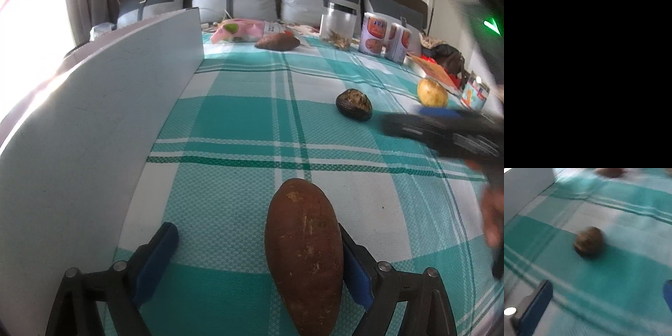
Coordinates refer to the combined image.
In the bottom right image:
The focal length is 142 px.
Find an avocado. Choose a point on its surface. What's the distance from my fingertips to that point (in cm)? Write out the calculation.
Where the fingertips would meet: at (608, 280), depth ≈ 12.9 cm
Avocado: at (588, 243), depth ≈ 16.6 cm
Forward = object depth - fingertip depth = 16.6 - 12.9 = 3.7 cm
Right of the fingertips ≈ -2.3 cm
Down from the fingertips ≈ -3.4 cm
Distance = √(forward² + right² + down²) = √(3.7² + (-2.3)² + (-3.4)²) = 5.5 cm
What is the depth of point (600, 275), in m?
0.16
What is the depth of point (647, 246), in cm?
18.1
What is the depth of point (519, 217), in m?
0.25
